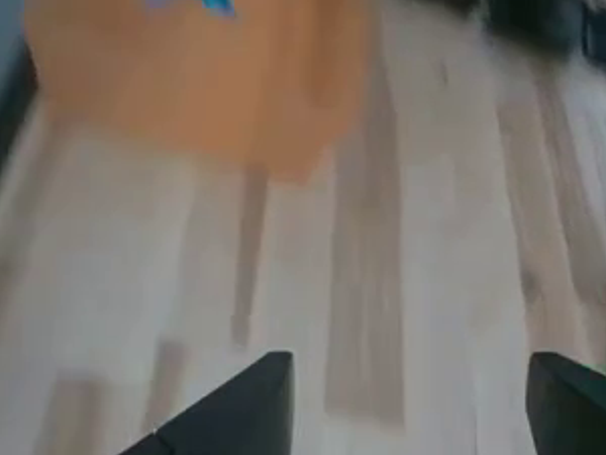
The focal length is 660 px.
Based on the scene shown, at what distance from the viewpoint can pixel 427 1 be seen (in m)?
0.598

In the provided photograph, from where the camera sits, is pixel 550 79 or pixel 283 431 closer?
pixel 283 431

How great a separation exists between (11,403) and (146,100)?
0.573ft

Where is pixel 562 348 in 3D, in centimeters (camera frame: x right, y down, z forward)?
(16.7, 7.8, 40.7)

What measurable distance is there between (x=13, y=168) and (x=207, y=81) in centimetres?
11.5

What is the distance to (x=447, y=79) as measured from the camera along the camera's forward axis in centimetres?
53.7

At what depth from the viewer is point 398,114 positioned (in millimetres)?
495

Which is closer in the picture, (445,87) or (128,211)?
(128,211)

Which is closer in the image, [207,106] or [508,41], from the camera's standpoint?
[207,106]

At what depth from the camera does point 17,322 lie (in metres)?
0.318

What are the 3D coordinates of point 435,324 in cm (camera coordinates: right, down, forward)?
(8.0, 5.9, 38.9)

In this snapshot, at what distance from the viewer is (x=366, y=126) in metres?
0.475

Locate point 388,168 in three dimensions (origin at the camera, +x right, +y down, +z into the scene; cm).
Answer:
(6.0, -4.0, 45.6)

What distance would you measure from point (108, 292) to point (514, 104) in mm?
371

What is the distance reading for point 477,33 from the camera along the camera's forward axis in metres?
0.594

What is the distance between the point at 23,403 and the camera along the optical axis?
29.7 centimetres

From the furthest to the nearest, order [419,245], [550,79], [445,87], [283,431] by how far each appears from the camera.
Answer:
[550,79], [445,87], [419,245], [283,431]

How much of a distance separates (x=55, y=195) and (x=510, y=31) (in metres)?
0.428

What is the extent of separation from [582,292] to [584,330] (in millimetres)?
32

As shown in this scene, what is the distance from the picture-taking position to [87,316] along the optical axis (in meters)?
0.330

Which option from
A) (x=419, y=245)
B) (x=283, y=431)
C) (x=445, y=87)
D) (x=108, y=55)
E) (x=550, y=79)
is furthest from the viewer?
(x=550, y=79)

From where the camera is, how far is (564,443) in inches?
3.41

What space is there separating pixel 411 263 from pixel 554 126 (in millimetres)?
224
